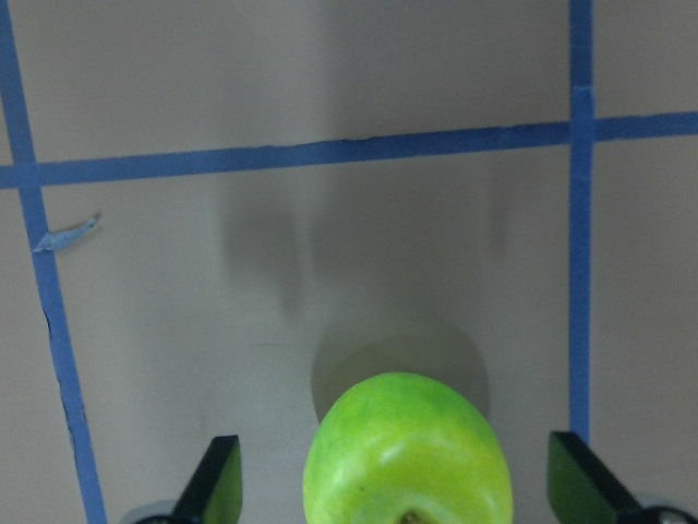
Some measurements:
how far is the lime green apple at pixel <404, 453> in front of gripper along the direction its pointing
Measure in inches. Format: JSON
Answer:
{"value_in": 0.9}
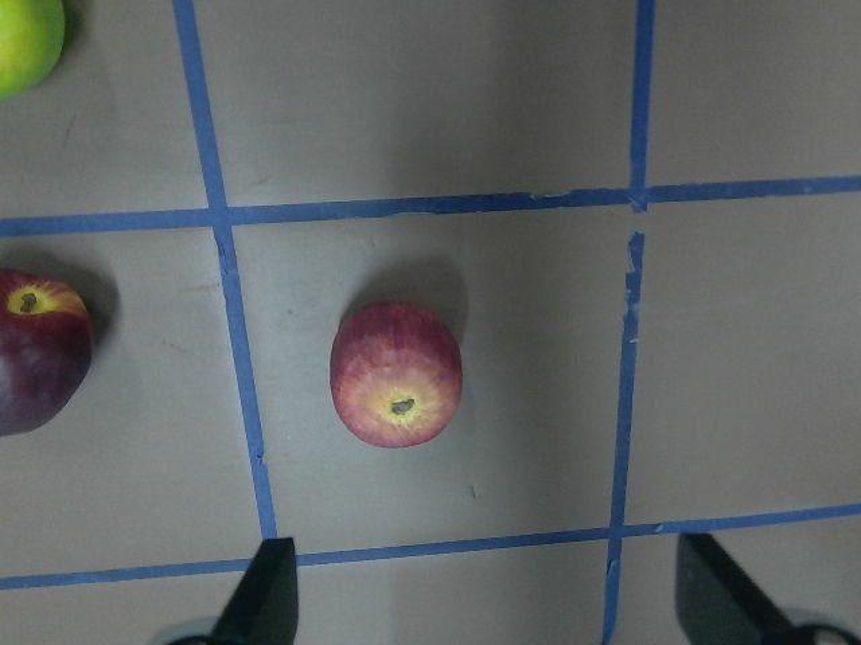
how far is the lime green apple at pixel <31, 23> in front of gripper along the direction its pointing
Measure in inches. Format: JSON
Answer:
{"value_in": 5.1}
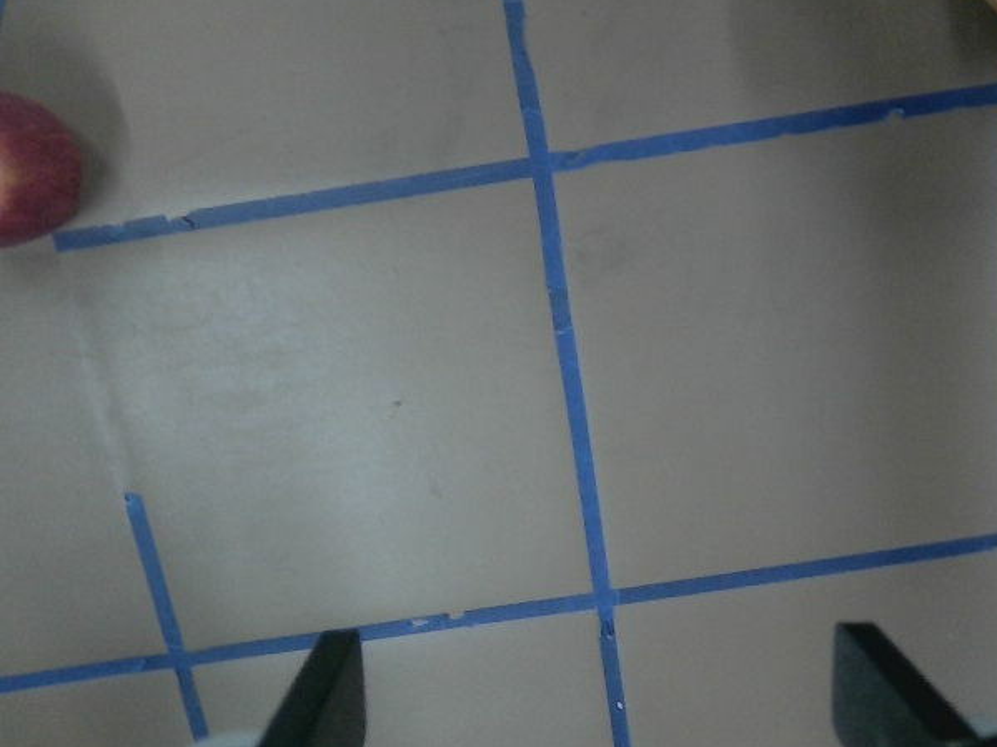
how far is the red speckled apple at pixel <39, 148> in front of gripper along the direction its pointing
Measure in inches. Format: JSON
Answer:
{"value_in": 7.8}
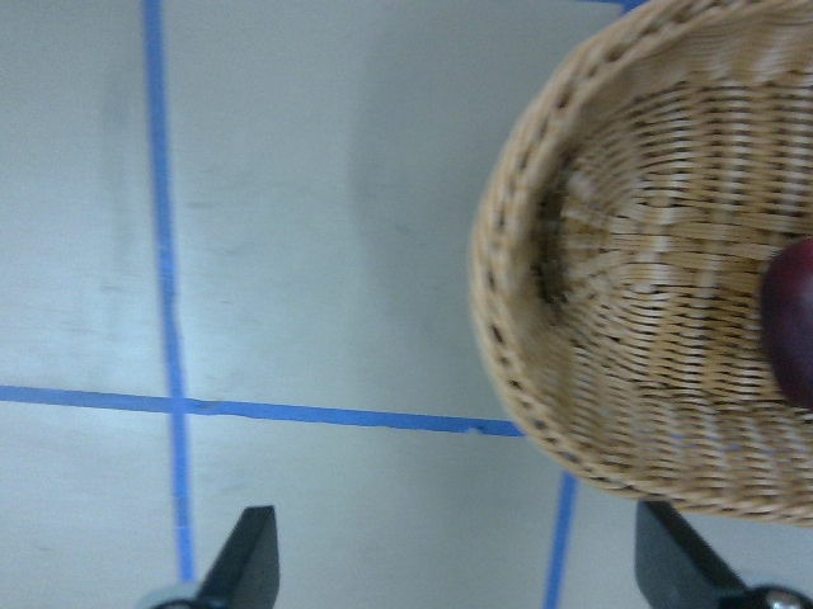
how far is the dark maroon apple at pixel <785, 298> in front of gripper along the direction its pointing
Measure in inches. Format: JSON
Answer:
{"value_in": 4.3}
